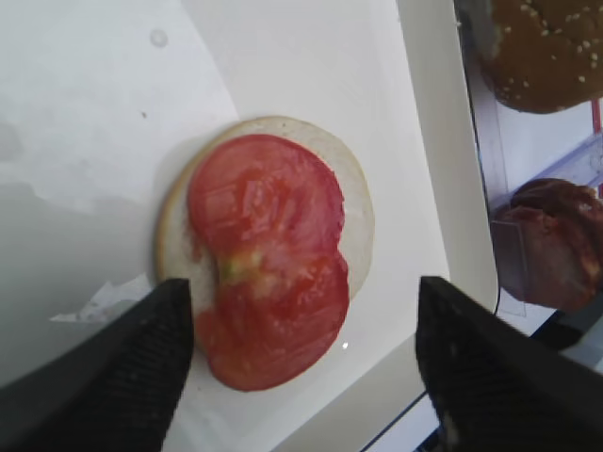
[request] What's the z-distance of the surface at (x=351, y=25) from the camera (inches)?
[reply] 7.9
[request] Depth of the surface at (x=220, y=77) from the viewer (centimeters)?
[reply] 16.8
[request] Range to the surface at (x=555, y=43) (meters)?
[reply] 0.191
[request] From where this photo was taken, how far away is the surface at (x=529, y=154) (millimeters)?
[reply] 297
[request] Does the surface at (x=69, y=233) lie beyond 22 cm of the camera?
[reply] no
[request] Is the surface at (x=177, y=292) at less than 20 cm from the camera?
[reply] yes
